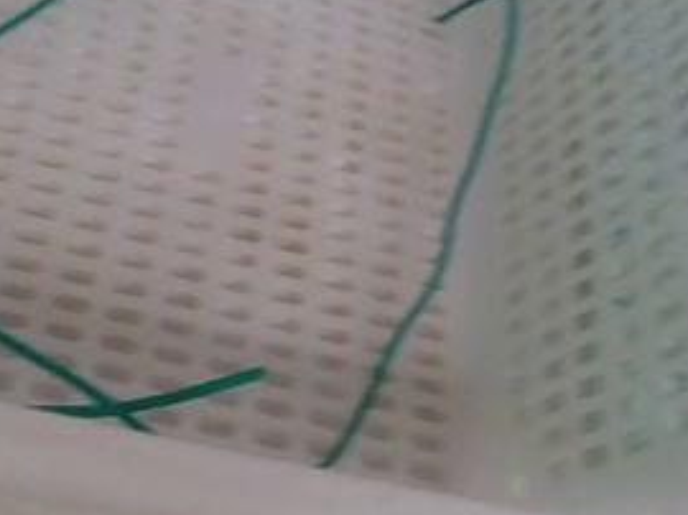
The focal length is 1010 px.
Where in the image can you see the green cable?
(482, 138)

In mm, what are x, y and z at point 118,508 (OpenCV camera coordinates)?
(-37, 41, 161)

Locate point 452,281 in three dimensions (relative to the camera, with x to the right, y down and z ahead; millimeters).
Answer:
(35, 8, 335)

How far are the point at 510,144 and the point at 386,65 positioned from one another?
0.06m

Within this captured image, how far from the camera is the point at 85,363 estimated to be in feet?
0.91

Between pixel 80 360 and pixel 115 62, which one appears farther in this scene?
pixel 115 62

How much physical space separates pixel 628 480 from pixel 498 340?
7.5 cm

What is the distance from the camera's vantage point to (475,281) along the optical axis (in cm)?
33.4

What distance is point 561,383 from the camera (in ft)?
0.94

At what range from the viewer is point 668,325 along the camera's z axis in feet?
0.85

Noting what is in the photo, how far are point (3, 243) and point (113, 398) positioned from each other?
0.06 meters

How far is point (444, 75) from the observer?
0.39m

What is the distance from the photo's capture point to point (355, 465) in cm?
28.8

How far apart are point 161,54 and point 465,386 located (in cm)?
15.2

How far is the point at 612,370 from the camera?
27.2cm

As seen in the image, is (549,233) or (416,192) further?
(416,192)

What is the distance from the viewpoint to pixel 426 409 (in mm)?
306

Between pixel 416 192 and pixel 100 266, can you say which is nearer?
pixel 100 266
